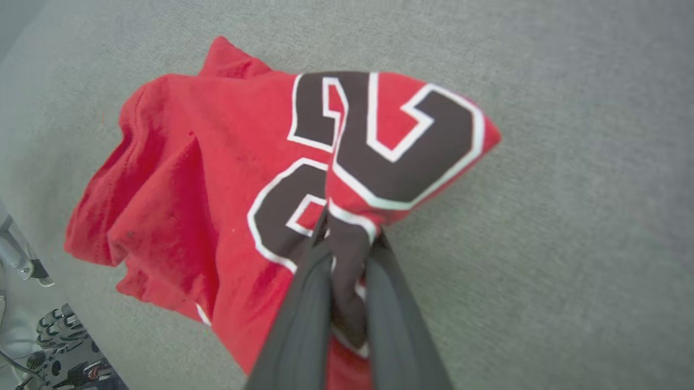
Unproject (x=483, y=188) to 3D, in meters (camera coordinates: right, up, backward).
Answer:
(0.075, 0.001, -0.140)

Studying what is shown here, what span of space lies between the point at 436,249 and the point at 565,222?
0.211 ft

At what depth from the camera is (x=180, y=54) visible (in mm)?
230

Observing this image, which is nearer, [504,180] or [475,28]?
[504,180]

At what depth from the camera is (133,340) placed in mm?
183

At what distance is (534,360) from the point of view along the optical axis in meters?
0.117

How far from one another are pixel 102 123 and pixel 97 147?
2.3 cm

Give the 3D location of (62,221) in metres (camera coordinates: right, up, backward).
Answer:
(-0.254, -0.028, -0.227)

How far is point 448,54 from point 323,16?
0.102m

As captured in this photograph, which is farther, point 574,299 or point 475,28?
point 475,28

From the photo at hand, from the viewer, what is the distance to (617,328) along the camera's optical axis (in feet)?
0.368

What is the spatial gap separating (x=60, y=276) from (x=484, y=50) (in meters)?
0.376

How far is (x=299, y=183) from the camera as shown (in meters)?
0.108

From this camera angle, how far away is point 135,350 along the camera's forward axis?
0.596 ft

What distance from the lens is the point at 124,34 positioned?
26.5 cm

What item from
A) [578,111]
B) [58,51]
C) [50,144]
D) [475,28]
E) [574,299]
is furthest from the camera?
[58,51]

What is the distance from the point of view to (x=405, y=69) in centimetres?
17.2

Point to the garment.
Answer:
(217,190)
